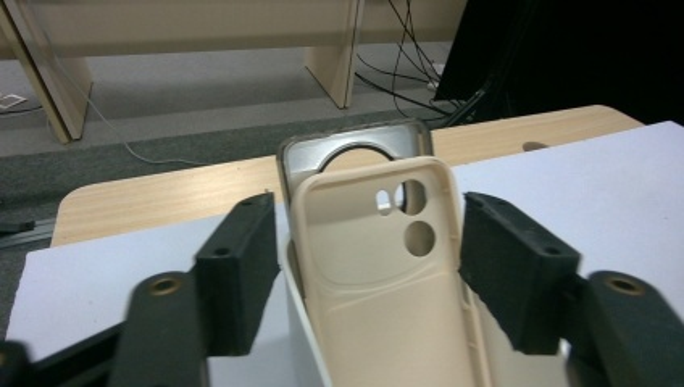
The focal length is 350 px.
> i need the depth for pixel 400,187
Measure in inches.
Around 7.1 inches.
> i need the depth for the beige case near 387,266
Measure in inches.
Around 6.8 inches.
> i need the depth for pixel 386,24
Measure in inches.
Around 60.9 inches.
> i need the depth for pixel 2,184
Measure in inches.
Around 48.1 inches.
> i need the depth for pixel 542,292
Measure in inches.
Around 2.8 inches.
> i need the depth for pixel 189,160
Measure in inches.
Around 55.0 inches.
